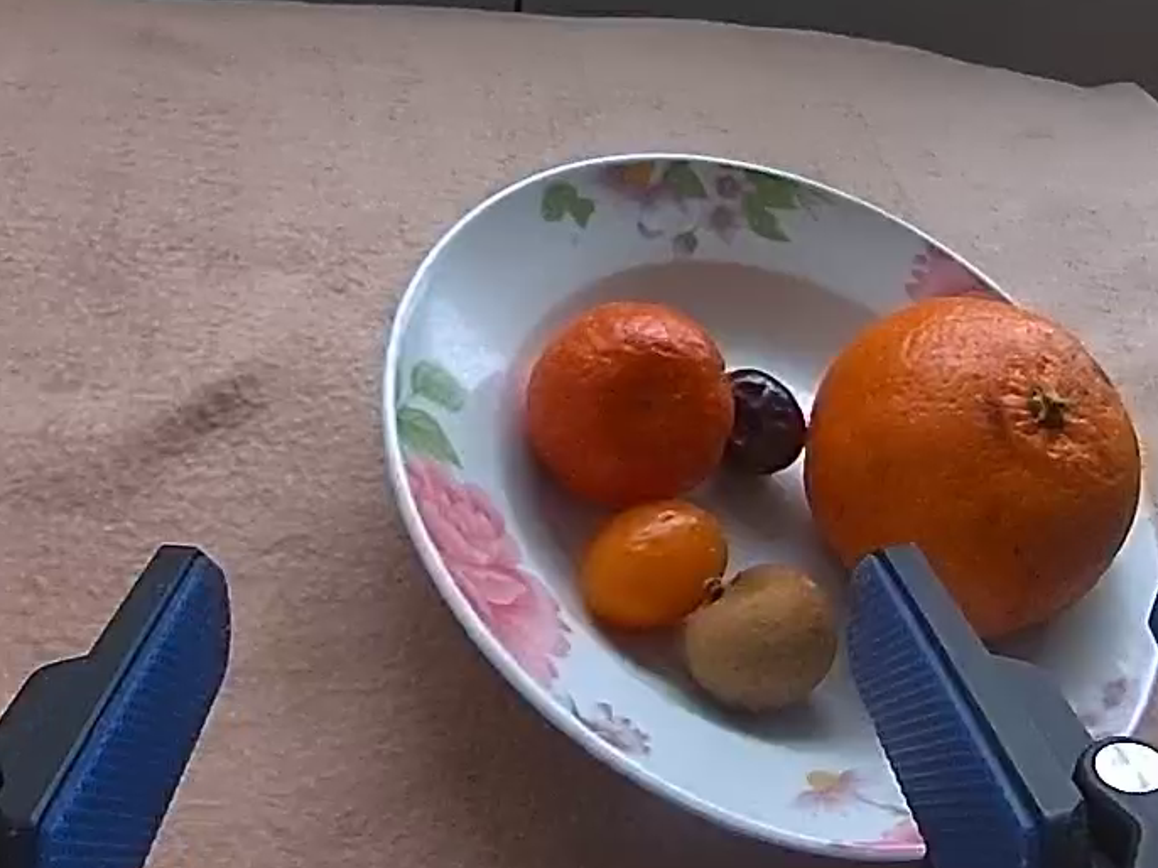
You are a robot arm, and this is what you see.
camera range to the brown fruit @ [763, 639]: 6.8 inches
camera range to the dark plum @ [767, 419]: 8.6 inches
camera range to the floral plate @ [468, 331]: 8.4 inches
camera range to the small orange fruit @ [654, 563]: 7.2 inches
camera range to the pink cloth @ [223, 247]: 9.7 inches
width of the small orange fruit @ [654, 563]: 1.1 inches
